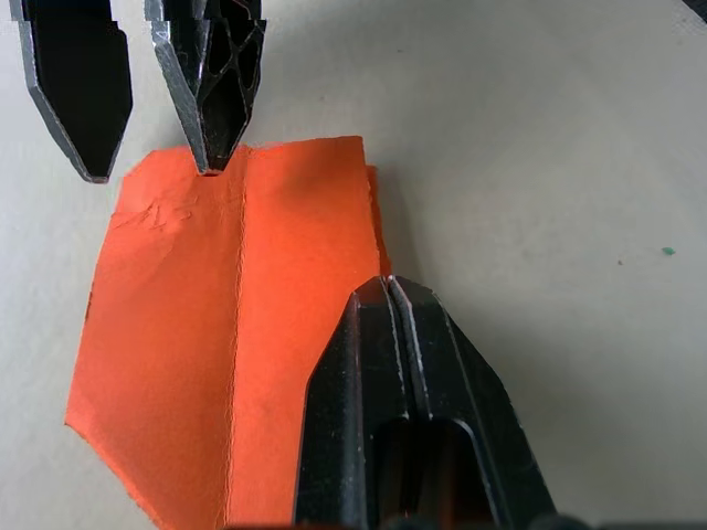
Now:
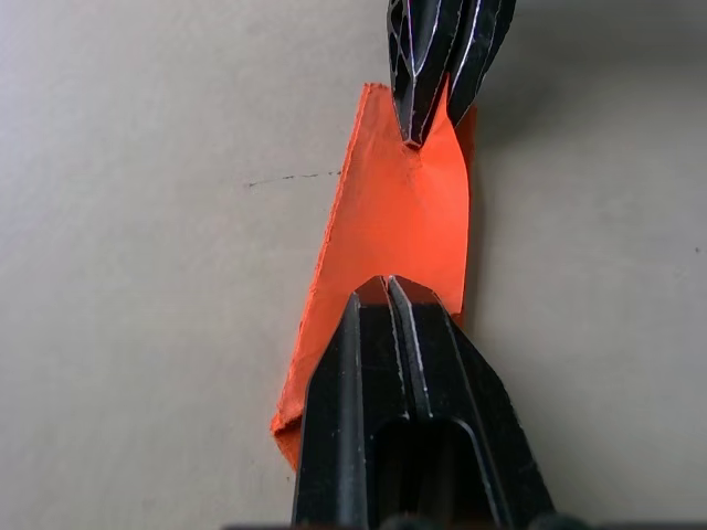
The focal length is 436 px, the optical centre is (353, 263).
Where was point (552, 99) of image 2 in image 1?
[439, 144]
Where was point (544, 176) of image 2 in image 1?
[445, 232]
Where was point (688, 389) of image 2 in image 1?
[614, 419]
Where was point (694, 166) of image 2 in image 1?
[583, 177]
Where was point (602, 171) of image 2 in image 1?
[499, 210]
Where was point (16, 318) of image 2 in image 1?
out of view
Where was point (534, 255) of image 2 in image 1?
hidden
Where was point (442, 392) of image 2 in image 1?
on the gripper
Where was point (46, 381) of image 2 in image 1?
out of view
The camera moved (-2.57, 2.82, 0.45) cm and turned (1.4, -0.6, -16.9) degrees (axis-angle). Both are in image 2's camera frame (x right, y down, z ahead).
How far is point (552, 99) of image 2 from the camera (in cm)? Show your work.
Match in image 1: (439, 144)
Lens distortion: small
Without the rotation = (439, 144) rotated by (-1.4, 0.6, 16.9) degrees = (472, 186)
Parallax in y = 186 - 99 = 87 px
Pixels from centre = 186 - 263 = -77 px
Depth = (focal length * move down - pixels from centre * move ahead) / parallax = (436 * 2.82 - (-77) * 0.45) / 87 = (1229.52 - (-34.65)) / 87 = 1264.17 / 87 = 14.5 cm
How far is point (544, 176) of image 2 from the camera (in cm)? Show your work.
Match in image 1: (445, 232)
Lens distortion: small
Without the rotation = (445, 232) rotated by (-1.4, 0.6, 16.9) degrees = (453, 271)
Parallax in y = 271 - 176 = 95 px
Pixels from centre = 271 - 263 = 8 px
Depth = (focal length * move down - pixels from centre * move ahead) / parallax = (436 * 2.82 - 8 * 0.45) / 95 = (1229.52 - 3.6) / 95 = 1225.92 / 95 = 12.9 cm
